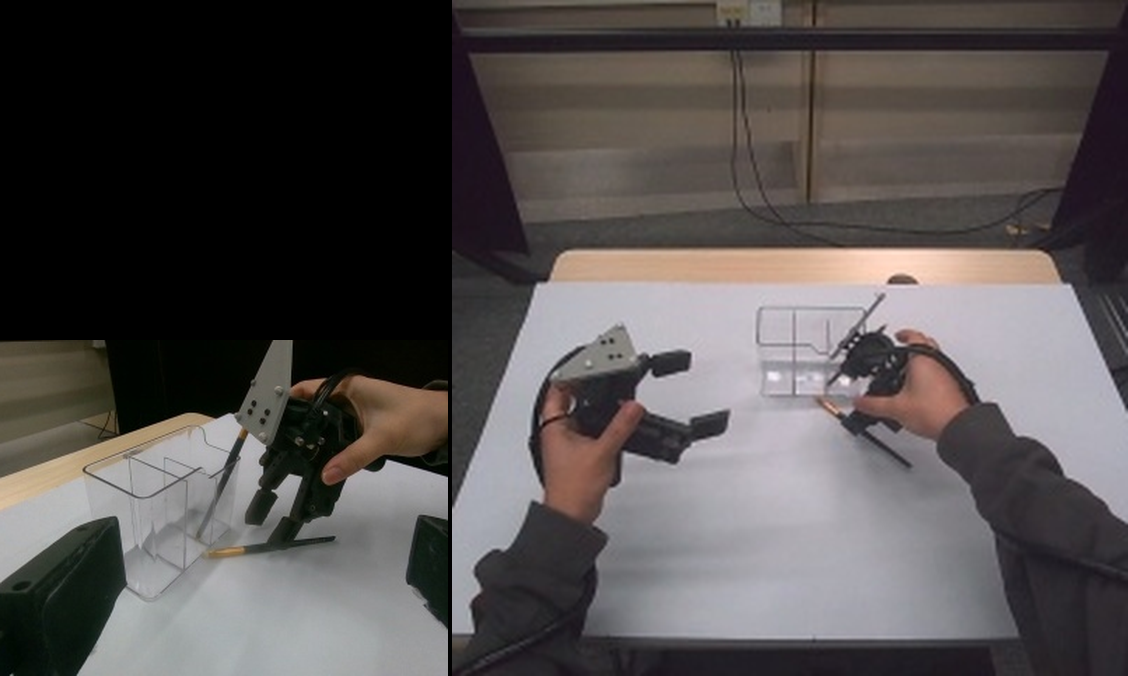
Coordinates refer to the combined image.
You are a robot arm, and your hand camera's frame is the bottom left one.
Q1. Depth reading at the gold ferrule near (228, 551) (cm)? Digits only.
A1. 29.3

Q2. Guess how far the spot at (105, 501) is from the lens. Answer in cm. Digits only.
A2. 20.8

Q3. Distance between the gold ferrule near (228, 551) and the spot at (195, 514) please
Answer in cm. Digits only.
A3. 6.5

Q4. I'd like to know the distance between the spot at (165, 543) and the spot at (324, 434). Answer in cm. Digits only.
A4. 14.9

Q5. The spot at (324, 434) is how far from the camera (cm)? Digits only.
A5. 23.7

